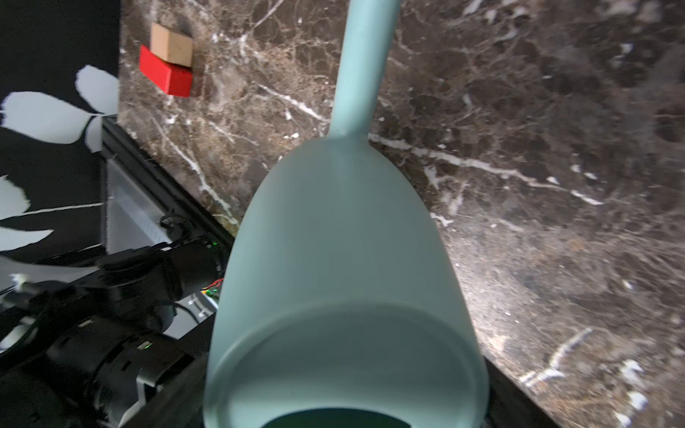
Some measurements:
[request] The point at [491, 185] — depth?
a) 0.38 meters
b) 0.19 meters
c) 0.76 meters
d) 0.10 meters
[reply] b)
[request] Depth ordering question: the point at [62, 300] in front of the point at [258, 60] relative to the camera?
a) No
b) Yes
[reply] b)
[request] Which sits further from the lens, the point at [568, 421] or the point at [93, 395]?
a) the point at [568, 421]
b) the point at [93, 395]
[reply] a)
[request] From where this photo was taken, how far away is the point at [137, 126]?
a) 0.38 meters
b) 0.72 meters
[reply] a)
